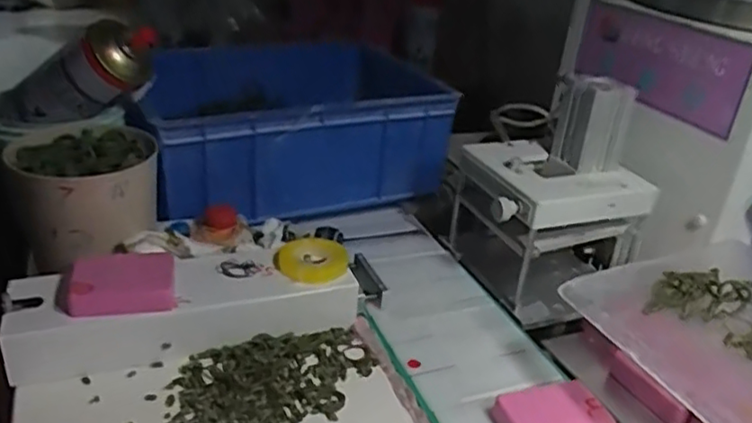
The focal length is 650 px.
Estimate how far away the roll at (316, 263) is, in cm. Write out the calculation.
Edge pixels: (273, 260), (349, 260)
Real span ≈ 6.3 cm
Apparent span = 349 - 273 = 76 px
Depth = focal length × real span / apparent span = 650 × 6.3 / 76 = 53.9 cm
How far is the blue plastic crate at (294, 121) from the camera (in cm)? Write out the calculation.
Edge pixels: (126, 117), (459, 102)
Real span ≈ 39.6 cm
Apparent span = √((459 - 126)² + (117 - 102)²) = 333 px
Depth = focal length × real span / apparent span = 650 × 39.6 / 333 = 77.3 cm
